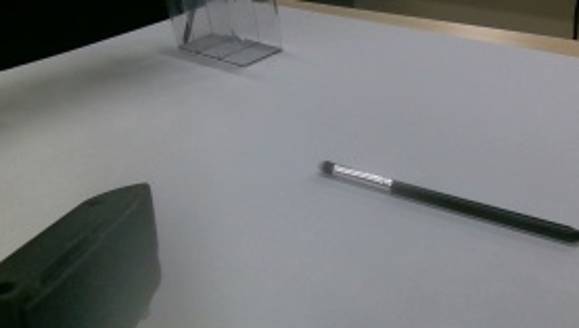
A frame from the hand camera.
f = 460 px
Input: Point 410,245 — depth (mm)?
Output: 229mm
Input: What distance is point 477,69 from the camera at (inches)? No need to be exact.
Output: 16in
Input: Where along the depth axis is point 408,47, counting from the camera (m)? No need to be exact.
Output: 0.46m
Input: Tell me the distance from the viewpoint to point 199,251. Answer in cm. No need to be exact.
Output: 25cm
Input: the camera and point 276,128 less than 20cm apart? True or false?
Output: false
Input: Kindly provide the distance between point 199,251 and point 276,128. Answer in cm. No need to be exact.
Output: 13cm
